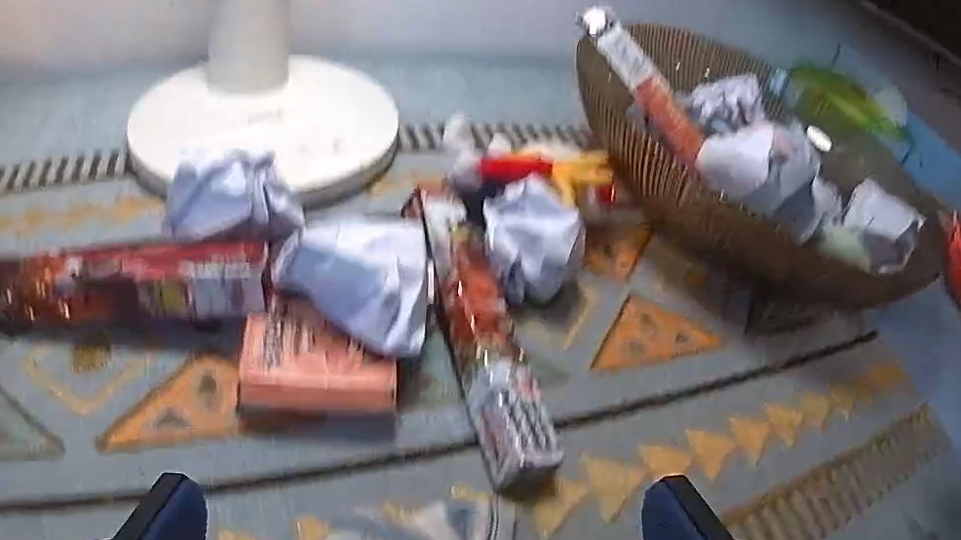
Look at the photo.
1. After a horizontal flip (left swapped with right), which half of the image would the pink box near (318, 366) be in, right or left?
right
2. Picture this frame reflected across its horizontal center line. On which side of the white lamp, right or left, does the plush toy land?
right
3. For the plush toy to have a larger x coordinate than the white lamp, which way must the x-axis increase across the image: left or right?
right
